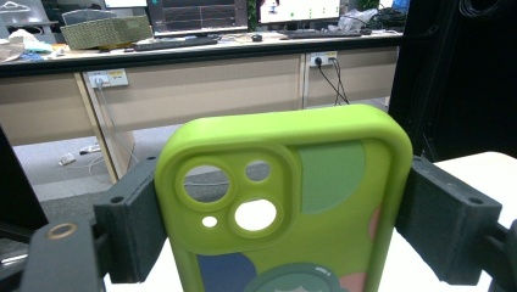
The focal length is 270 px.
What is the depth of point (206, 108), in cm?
158.5
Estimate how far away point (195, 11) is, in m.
1.65
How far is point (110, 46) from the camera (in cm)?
139.5
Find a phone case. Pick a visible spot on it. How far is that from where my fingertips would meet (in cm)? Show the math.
Where the fingertips would meet: pixel (280, 163), depth ≈ 11.4 cm
Phone case: pixel (289, 234), depth ≈ 8.7 cm
Forward = object depth - fingertip depth = 8.7 - 11.4 = -2.7 cm
Right of the fingertips ≈ 0.1 cm
Down from the fingertips ≈ 2.2 cm
Total distance = √(forward² + right² + down²) = √((-2.7)² + 0.1² + 2.2²) = 3.5 cm
